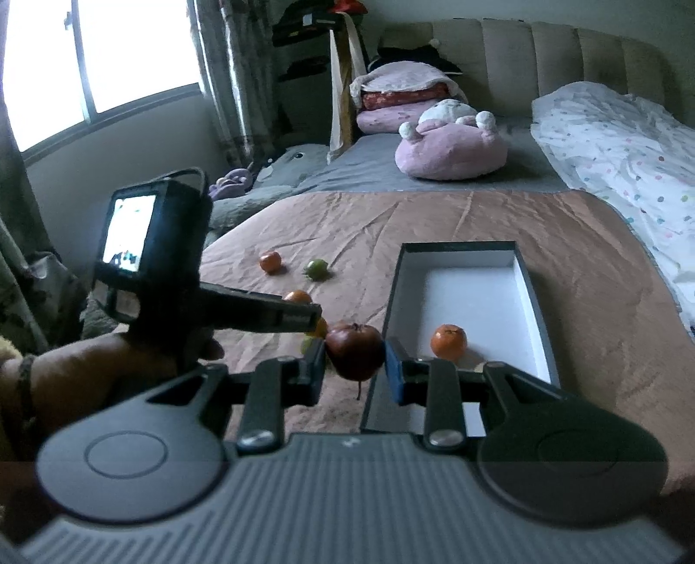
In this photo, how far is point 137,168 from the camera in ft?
3.898

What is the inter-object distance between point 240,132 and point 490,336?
1.639 metres

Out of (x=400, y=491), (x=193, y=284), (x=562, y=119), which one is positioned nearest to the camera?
(x=400, y=491)

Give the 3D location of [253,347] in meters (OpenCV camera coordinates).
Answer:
(-0.131, 0.107, 0.403)

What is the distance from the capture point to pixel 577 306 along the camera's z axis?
356 millimetres

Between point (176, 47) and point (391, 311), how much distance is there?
188.7 cm

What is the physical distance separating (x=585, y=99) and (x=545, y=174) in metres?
0.835

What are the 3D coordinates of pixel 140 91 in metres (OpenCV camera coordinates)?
(-1.089, -0.901, 1.212)

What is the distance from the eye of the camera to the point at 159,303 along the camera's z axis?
0.144 meters

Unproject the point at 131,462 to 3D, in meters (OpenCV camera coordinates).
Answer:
(-0.041, 0.036, 0.041)

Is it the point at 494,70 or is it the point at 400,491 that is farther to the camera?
the point at 494,70

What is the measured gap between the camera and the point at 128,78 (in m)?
1.118

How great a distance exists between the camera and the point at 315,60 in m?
1.680

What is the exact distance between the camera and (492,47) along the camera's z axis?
1.483 meters

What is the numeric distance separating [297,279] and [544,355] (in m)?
0.388

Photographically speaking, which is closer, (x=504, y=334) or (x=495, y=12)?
(x=504, y=334)

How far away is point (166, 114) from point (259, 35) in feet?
2.576

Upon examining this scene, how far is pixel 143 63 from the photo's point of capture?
1.160 m

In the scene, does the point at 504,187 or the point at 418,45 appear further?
the point at 418,45

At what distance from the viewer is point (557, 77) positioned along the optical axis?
1.395 m

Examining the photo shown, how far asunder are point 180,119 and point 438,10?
1.704 meters

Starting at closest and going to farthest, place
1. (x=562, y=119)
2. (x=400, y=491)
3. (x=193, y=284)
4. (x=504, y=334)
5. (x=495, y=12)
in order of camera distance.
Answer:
1. (x=400, y=491)
2. (x=193, y=284)
3. (x=504, y=334)
4. (x=562, y=119)
5. (x=495, y=12)

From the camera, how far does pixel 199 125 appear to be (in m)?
1.477
